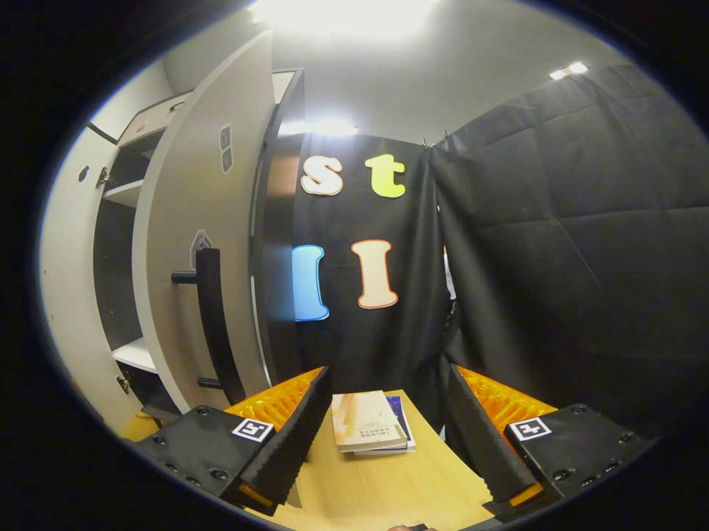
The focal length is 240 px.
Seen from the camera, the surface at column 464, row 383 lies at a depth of 11 centimeters.
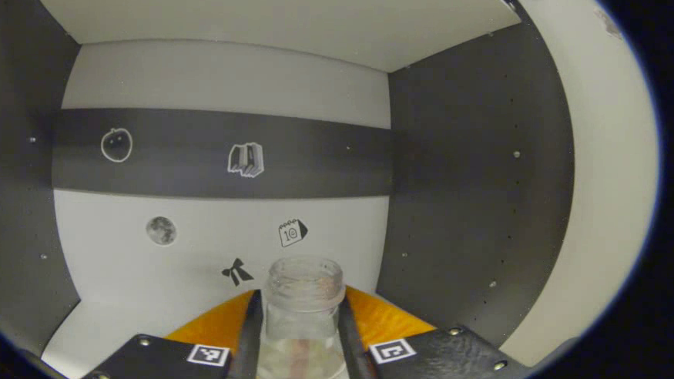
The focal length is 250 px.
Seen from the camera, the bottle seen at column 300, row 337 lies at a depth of 11 centimeters.
